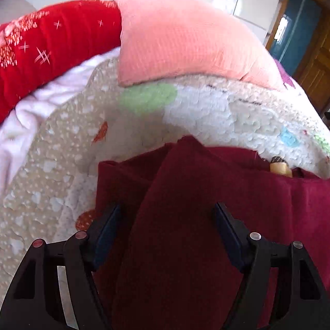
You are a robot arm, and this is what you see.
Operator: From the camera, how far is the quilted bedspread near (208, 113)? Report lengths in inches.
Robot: It's about 9.5 inches away.
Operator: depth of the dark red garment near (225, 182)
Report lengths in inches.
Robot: Roughly 5.5 inches from the viewpoint.
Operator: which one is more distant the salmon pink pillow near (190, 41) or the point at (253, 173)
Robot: The salmon pink pillow near (190, 41), by depth.
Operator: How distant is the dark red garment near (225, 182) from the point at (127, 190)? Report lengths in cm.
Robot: Around 8.9 centimeters.
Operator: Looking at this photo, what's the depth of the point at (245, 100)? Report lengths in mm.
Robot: The camera is 285 millimeters from the point at (245, 100).
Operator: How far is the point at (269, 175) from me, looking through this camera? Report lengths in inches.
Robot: Roughly 6.2 inches from the viewpoint.
